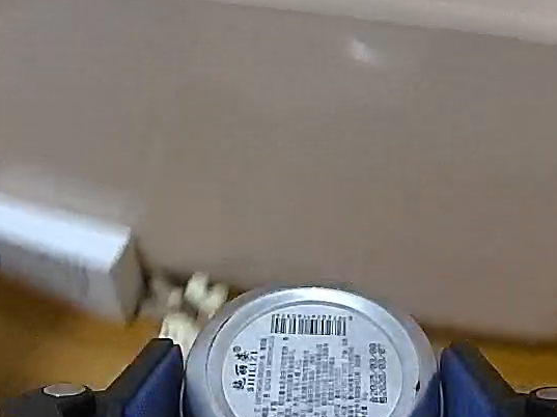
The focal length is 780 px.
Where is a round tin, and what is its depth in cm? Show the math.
Position in the image: (311, 394)
Endpoints: (182, 405), (441, 405)
Size in pixels = 441 - 182 = 259 px
True size ≈ 4.4 cm
Depth = focal length · true size / size in pixels = 780 · 4.4 / 259 = 13.3 cm
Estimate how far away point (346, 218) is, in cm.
21.9
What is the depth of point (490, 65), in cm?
17.7
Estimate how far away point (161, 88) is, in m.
0.204
